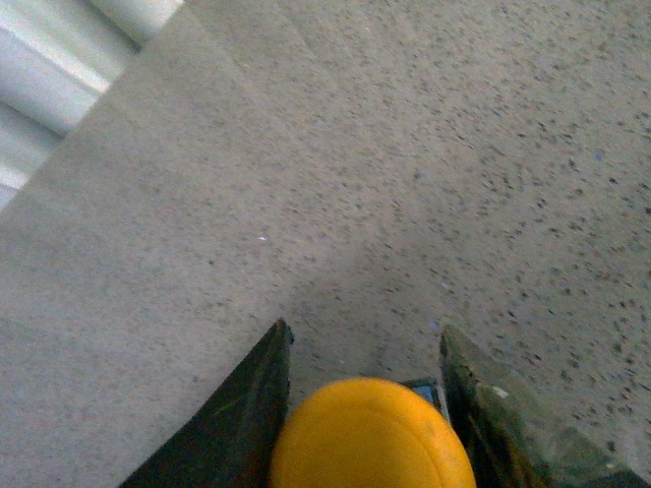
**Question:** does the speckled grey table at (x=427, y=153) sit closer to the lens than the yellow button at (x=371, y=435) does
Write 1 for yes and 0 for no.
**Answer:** 0

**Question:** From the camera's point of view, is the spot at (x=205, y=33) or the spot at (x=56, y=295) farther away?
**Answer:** The spot at (x=205, y=33)

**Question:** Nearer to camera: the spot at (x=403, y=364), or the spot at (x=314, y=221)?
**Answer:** The spot at (x=403, y=364)

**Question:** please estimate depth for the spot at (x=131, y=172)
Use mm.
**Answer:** Approximately 321 millimetres

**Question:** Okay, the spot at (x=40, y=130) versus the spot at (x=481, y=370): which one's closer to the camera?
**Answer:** The spot at (x=481, y=370)

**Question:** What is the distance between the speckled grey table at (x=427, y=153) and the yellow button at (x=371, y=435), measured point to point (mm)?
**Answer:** Approximately 145 millimetres

